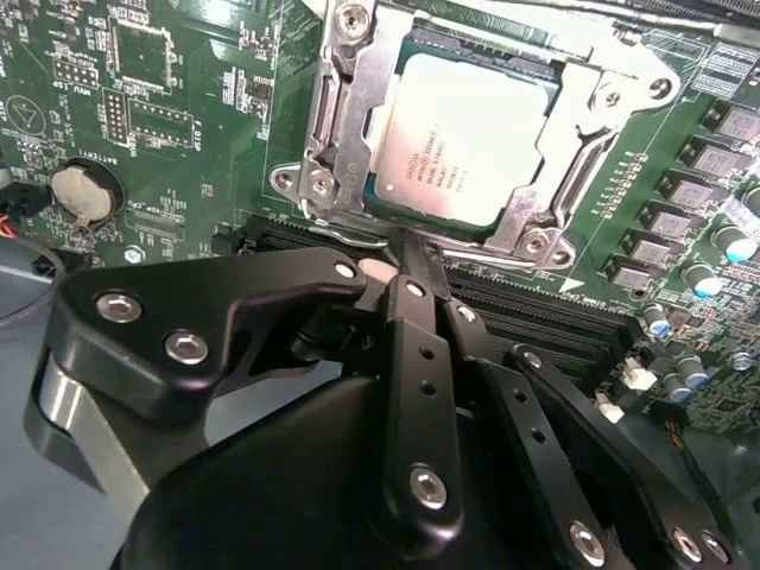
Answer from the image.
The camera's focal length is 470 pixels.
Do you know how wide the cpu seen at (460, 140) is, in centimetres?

I'd say 4.4 cm.

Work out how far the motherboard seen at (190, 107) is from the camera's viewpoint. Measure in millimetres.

Somewhere near 142 mm.

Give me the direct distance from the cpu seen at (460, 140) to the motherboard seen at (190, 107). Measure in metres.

Straight line: 0.082 m.

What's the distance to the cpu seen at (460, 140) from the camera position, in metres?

I'd say 0.131 m.

